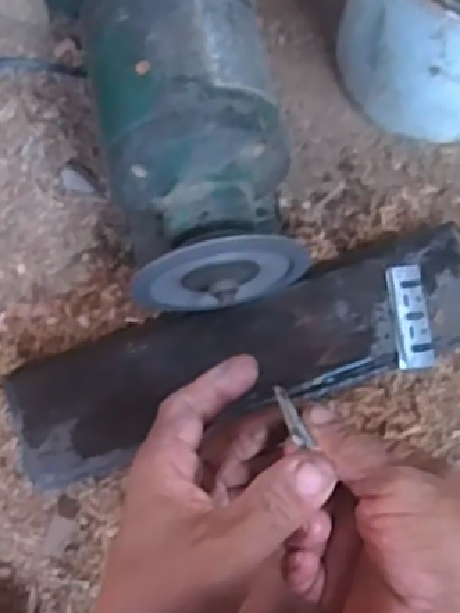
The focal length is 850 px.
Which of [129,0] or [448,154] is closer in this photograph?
[129,0]

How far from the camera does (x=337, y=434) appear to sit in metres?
0.40

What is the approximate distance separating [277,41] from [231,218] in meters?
0.27

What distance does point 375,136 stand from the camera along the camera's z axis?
757 millimetres

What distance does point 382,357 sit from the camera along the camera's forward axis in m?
0.66

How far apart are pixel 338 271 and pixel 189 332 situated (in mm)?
127

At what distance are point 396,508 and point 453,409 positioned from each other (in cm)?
33.8

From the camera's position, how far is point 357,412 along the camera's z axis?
0.66 m

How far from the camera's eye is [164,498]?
36.1 cm

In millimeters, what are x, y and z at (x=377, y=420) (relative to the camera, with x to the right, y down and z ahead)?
(117, 91, 666)

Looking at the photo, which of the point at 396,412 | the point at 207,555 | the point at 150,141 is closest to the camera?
the point at 207,555

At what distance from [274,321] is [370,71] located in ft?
0.73

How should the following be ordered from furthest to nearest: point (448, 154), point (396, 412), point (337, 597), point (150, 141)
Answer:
point (448, 154), point (396, 412), point (150, 141), point (337, 597)

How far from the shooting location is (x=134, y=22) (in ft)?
1.86

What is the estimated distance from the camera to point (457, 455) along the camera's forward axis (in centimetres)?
66.1

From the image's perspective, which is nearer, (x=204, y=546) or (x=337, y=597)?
(x=204, y=546)

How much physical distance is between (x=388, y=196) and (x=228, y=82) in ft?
0.75

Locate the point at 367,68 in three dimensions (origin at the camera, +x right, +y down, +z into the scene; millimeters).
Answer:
(113, -193, 704)

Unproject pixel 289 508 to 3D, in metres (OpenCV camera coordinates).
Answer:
(0.024, 0.081, 0.336)

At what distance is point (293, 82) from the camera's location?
767mm

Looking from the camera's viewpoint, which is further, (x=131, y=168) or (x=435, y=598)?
(x=131, y=168)

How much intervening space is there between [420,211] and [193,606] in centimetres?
48.4

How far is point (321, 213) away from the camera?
72.6 centimetres
